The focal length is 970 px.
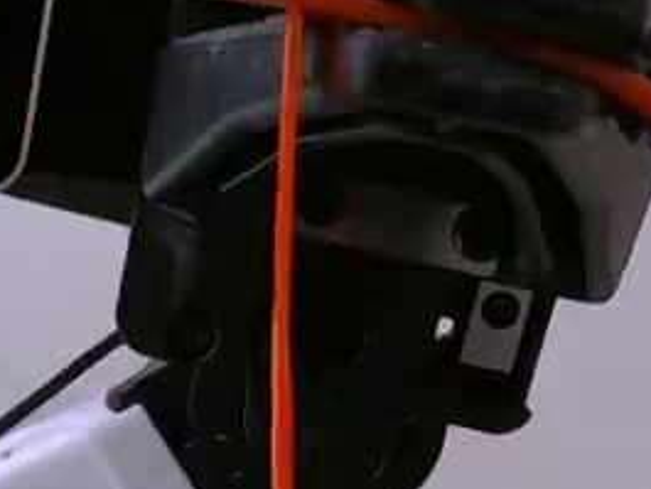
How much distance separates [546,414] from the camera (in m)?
0.800

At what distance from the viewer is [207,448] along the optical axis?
0.716 feet

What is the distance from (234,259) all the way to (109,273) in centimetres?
65.8

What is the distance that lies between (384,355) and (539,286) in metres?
0.036

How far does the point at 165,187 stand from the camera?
0.127m

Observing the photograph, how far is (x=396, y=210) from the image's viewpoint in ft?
0.440

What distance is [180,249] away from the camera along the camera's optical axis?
0.475 feet

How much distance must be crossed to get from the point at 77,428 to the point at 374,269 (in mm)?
106

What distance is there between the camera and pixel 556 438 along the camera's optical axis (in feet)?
2.623

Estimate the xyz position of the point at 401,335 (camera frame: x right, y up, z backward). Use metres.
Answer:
(0.013, -0.015, -0.160)

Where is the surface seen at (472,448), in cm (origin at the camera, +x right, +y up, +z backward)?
(12.3, -17.0, -79.5)

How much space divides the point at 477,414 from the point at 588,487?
0.690 metres

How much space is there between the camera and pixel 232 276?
146 mm

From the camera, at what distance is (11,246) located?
30.60 inches

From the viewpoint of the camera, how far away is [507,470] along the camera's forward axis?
796 millimetres

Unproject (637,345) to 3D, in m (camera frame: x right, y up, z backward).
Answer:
(0.259, -0.085, -0.806)
